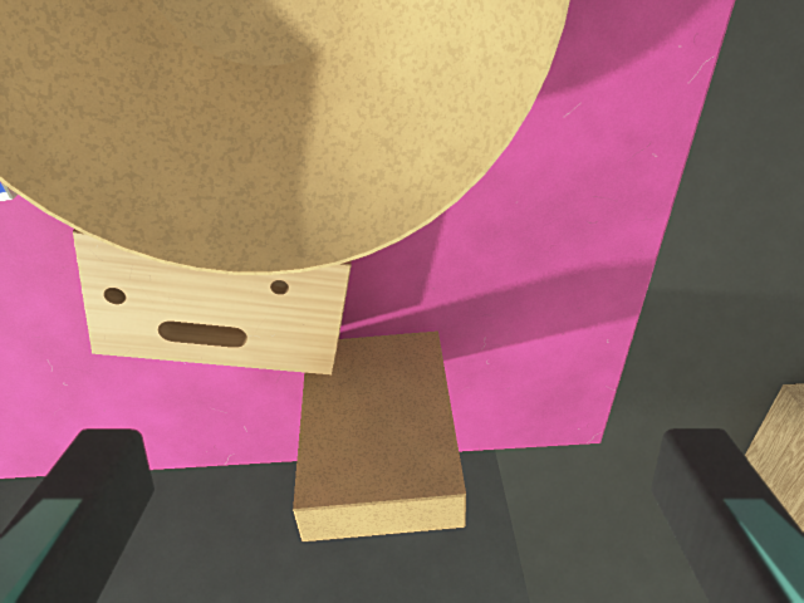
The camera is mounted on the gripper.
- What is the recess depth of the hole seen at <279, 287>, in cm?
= 0.6
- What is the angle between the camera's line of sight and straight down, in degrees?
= 39
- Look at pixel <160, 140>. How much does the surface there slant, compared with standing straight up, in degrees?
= 42
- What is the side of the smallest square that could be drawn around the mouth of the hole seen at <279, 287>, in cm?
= 0.8
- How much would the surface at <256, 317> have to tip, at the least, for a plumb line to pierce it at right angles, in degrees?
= 0
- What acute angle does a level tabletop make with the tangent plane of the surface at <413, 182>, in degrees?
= 58
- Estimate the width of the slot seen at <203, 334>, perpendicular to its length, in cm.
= 1.3
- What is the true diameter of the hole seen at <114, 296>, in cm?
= 0.9
